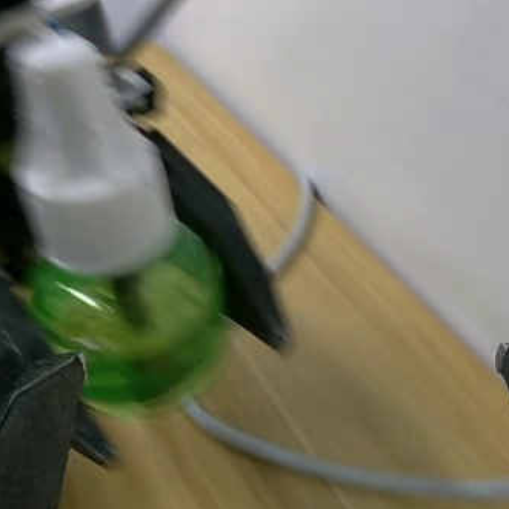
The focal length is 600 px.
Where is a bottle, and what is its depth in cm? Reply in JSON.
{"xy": [142, 336], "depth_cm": 13.9}
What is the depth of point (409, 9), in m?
0.281
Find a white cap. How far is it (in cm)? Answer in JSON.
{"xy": [86, 171], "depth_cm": 12.2}
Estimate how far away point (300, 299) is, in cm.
33.6
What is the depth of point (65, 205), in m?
0.122
